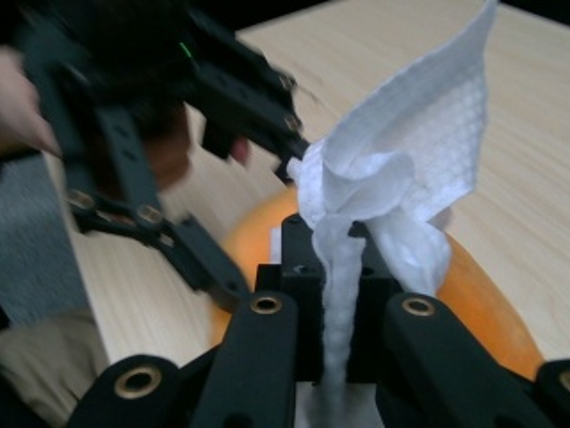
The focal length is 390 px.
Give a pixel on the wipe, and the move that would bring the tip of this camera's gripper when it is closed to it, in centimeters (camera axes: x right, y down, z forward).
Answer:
(389, 173), offset (1.8, -1.8, -1.7)

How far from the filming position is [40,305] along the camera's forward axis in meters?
0.994

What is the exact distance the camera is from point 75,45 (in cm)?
13.7

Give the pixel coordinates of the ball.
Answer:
(476, 296)

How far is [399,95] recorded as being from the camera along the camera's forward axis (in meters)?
0.096

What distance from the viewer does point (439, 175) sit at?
0.101 m

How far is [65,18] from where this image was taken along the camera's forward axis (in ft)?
0.449

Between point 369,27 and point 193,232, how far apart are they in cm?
47.6

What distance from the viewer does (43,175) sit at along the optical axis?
52.29 inches

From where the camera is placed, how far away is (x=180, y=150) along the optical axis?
0.195m

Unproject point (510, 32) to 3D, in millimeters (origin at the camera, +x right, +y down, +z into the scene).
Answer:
(278, -223, 478)

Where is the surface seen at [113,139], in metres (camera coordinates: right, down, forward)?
(-0.059, -0.026, 0.132)

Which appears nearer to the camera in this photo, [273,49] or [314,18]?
[273,49]

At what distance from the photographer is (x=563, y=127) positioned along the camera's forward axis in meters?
0.354

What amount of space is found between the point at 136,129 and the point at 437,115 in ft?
0.368

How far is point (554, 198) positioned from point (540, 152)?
55 millimetres

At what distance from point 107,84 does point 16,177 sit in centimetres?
148.5

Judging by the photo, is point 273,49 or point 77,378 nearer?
point 77,378

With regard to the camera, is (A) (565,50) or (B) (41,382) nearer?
(B) (41,382)
